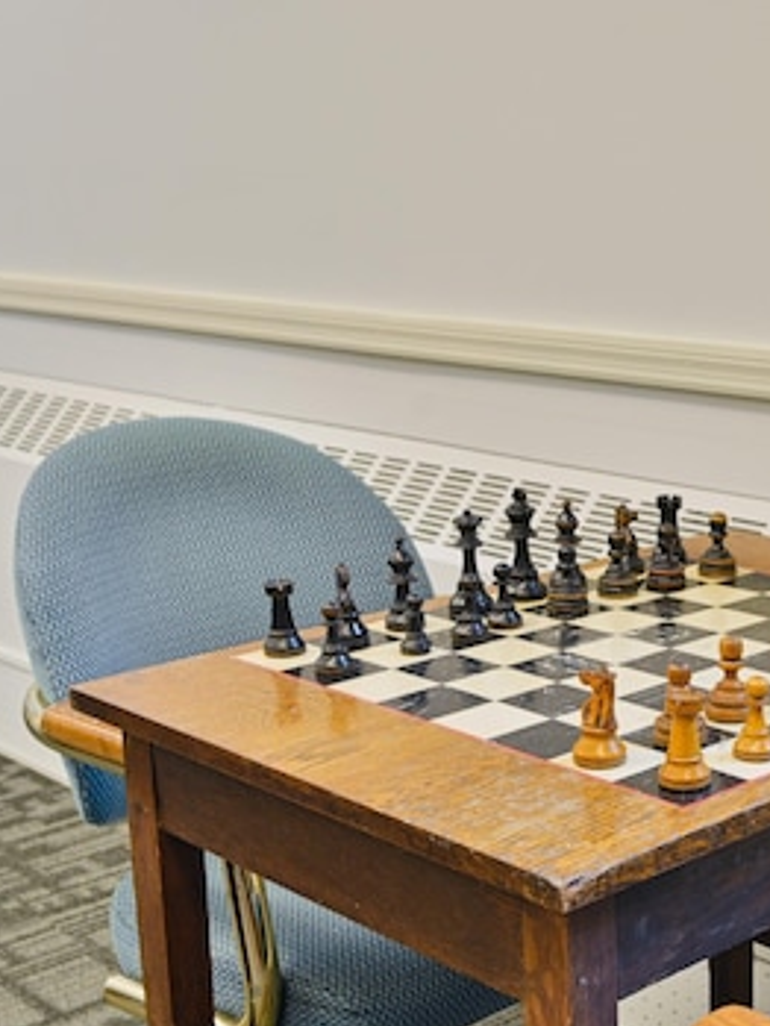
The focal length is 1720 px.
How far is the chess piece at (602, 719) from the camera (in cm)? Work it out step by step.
Edges: (599, 667), (598, 771)
Physical span ~ 7.7 cm
Span in the image = sqrt((599 - 598)**2 + (771 - 667)**2) = 104 px
Distance = focal length * physical span / span in the image = 1720 * 7.7 / 104 = 127.3 cm
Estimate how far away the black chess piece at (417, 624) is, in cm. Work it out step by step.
Edges: (409, 595), (422, 656)
Physical span ~ 5.7 cm
Span in the image = sqrt((422 - 409)**2 + (656 - 595)**2) = 62 px
Distance = focal length * physical span / span in the image = 1720 * 5.7 / 62 = 158.1 cm
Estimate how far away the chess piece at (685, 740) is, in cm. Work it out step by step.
Edges: (685, 686), (684, 794)
Physical span ~ 7.7 cm
Span in the image = sqrt((685 - 684)**2 + (794 - 686)**2) = 108 px
Distance = focal length * physical span / span in the image = 1720 * 7.7 / 108 = 122.6 cm
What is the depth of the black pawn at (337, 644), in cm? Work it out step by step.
Edges: (326, 605), (353, 678)
Physical span ~ 6.8 cm
Span in the image = sqrt((353 - 326)**2 + (678 - 605)**2) = 78 px
Distance = focal length * physical span / span in the image = 1720 * 6.8 / 78 = 149.9 cm
